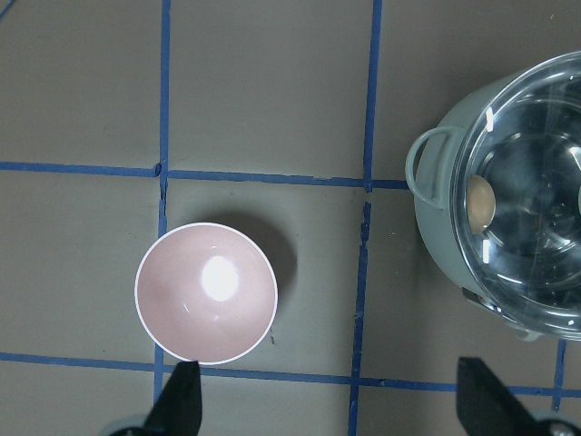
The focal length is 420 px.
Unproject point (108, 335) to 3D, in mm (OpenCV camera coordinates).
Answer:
(-227, 143, 518)

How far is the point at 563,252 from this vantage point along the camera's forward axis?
441mm

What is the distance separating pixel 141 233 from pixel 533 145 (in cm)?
44.7

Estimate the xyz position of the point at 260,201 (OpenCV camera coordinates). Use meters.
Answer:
(-0.039, -0.022, 0.496)

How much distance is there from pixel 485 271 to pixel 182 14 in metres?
0.421

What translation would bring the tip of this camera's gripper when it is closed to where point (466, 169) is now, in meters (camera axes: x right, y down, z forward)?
(0.133, -0.100, 0.194)

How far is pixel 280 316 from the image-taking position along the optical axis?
0.506 metres

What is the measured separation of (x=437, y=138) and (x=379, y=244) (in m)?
0.146

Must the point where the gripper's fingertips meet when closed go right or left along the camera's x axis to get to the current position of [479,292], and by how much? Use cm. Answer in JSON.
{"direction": "right", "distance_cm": 15.4}

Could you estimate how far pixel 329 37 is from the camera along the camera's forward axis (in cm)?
47.6

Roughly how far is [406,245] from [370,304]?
8.2cm

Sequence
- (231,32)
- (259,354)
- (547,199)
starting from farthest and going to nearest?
(259,354) > (231,32) > (547,199)

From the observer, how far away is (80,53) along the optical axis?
19.26 inches

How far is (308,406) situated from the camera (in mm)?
515

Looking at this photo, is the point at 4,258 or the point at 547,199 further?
the point at 4,258

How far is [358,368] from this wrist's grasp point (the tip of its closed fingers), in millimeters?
374

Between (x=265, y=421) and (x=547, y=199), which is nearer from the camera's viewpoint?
(x=547, y=199)

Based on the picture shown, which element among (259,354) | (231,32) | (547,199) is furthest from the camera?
(259,354)

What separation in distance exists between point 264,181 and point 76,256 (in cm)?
24.7

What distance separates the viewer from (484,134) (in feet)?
1.161

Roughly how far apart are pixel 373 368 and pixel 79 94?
477 millimetres

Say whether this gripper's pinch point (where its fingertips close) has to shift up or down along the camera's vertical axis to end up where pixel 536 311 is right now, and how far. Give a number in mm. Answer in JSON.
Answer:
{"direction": "down", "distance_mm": 24}

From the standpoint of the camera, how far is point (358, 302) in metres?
0.501

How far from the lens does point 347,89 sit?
48.0 cm

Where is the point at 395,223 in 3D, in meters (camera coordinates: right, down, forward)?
(0.119, 0.005, 0.491)

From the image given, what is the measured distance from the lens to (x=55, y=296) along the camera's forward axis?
0.517m
